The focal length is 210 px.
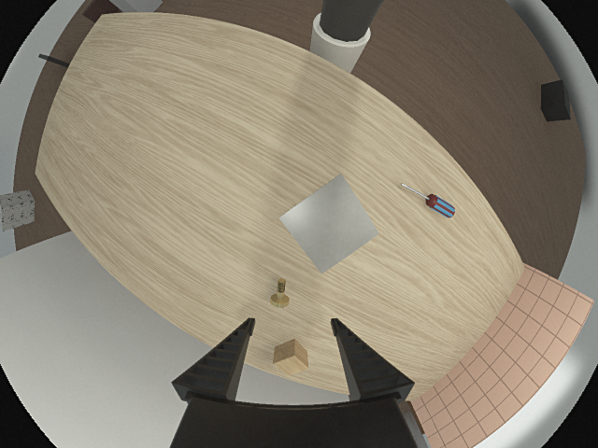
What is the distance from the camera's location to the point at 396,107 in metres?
0.250

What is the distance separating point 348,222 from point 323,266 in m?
0.073

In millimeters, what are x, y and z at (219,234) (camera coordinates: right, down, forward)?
(-117, 16, 286)

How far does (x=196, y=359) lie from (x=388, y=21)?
6.773ft

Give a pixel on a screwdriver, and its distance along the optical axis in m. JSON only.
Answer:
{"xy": [435, 203], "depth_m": 0.261}

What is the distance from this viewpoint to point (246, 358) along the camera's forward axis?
340 mm

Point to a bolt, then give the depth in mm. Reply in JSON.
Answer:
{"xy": [279, 298], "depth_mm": 287}

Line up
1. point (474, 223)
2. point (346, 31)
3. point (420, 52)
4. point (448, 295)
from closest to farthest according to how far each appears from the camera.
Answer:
point (346, 31) < point (474, 223) < point (448, 295) < point (420, 52)

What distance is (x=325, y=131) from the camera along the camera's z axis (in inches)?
10.19

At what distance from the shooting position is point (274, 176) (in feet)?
0.889

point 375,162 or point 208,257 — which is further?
point 208,257

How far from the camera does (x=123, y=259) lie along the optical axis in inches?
11.56

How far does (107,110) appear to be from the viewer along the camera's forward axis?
23.2 cm

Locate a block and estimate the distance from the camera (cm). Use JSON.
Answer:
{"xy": [291, 357], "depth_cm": 28.6}

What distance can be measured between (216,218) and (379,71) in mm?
1214

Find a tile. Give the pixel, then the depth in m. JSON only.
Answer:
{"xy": [330, 224], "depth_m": 0.283}

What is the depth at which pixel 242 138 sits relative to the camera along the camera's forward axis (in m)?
0.259

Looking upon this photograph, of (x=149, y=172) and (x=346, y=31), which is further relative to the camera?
(x=149, y=172)

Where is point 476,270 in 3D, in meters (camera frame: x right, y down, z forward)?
(0.377, 0.098, 0.312)

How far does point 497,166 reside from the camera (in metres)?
1.001
